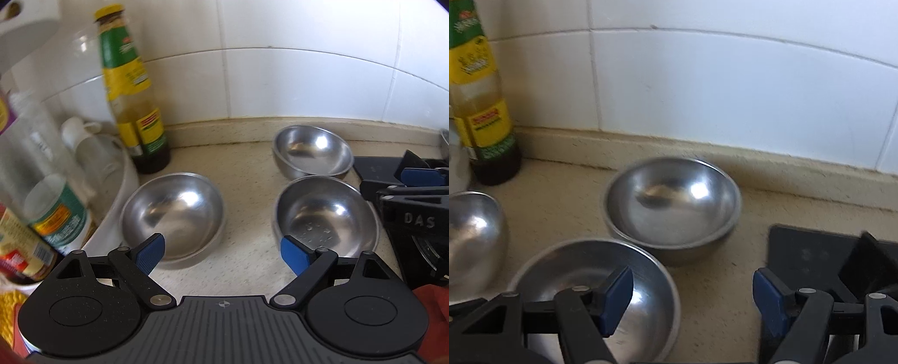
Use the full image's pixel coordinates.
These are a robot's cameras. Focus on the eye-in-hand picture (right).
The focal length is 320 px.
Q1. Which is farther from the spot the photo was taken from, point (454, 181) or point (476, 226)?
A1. Point (454, 181)

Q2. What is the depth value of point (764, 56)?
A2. 10.8 inches

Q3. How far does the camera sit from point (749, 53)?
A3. 10.9 inches

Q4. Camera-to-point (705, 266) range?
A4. 10.6 inches

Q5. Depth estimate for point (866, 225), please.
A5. 11.8 inches

